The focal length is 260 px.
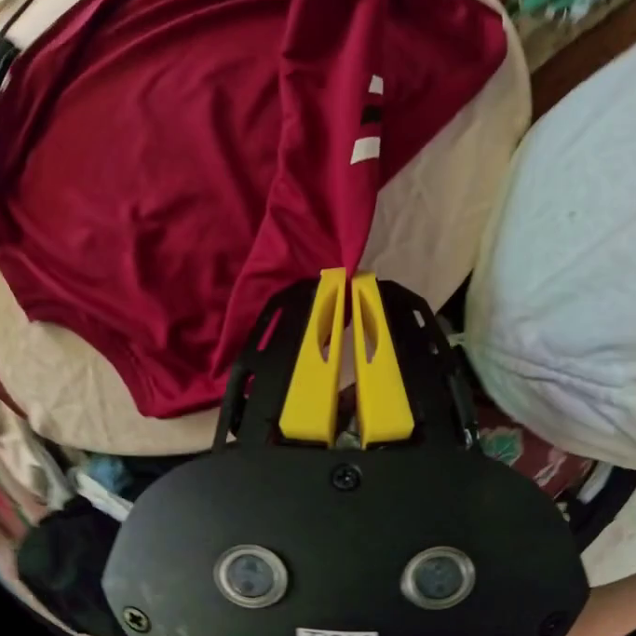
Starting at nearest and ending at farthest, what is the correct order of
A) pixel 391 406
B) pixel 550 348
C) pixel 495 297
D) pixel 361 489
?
pixel 361 489, pixel 391 406, pixel 550 348, pixel 495 297

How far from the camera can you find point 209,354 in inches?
8.84

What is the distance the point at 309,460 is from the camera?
0.180 ft

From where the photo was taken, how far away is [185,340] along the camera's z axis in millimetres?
217

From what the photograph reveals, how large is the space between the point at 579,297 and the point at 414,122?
8.61 inches

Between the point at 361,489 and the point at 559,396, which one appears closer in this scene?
the point at 361,489

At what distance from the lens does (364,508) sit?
0.046m

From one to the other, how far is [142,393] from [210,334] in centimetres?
8.9

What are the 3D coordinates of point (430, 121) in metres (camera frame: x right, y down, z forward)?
(0.114, -0.202, 0.205)

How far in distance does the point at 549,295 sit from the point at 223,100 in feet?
1.003

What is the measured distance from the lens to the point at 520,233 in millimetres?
184

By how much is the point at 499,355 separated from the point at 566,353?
0.086 m

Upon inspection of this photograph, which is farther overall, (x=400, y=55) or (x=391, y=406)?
(x=400, y=55)

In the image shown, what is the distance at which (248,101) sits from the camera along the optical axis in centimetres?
16.3

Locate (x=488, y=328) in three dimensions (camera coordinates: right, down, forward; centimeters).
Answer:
(17.4, 1.6, 23.5)

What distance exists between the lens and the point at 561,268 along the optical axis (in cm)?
13.5

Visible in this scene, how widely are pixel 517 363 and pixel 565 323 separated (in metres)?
0.073

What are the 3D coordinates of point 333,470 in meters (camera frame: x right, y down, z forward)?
(0.003, 0.034, 0.053)

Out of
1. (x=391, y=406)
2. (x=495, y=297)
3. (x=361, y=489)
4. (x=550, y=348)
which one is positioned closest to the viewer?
(x=361, y=489)

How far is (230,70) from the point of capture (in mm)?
153

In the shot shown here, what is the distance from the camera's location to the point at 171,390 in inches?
8.39

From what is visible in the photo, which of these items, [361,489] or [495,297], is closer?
[361,489]

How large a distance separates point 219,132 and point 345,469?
0.755ft
